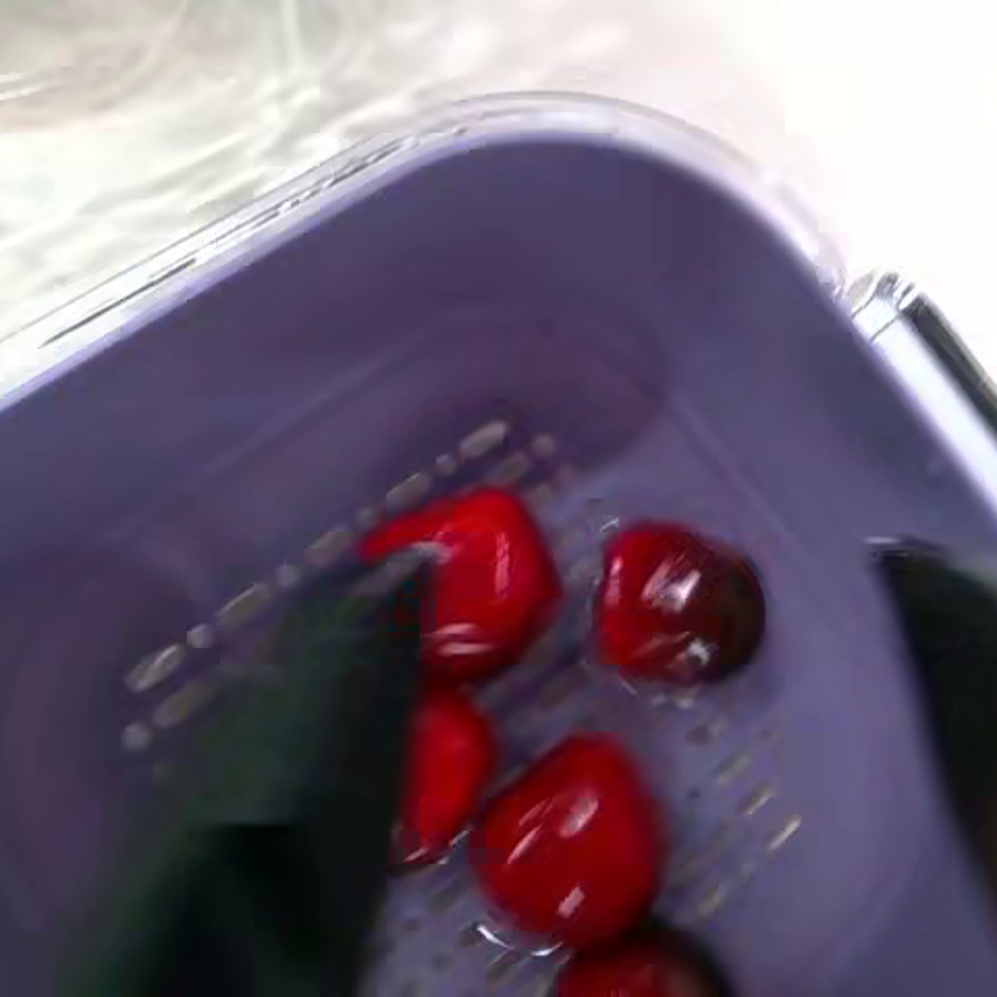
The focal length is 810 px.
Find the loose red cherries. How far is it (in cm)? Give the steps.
Position in the image: (568, 848)
Endpoints: (503, 913), (648, 788)
Size in the image = √((648 - 503)² + (913 - 788)²) = 191 px
True size ≈ 3.2 cm
Distance = focal length · true size / size in the image = 810 · 3.2 / 191 = 13.6 cm
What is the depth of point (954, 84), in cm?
20.7
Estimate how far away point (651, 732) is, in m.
0.15
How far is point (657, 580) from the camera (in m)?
0.14
